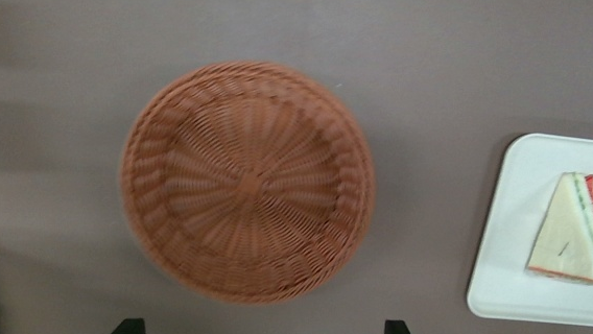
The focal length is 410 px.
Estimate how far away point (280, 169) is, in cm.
50.5
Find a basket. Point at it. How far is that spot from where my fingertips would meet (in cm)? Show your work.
Where the fingertips would meet: at (268, 326), depth ≈ 16.3 cm
Basket: at (247, 172), depth ≈ 50.8 cm
Ahead = object depth - fingertip depth = 50.8 - 16.3 = 34.5 cm
Right of the fingertips ≈ -5.1 cm
Down from the fingertips ≈ -8.2 cm
Straight-line distance = √(ahead² + right² + down²) = √(34.5² + (-5.1)² + (-8.2)²) = 35.8 cm
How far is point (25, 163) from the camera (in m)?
0.512
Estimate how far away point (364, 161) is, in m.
0.455
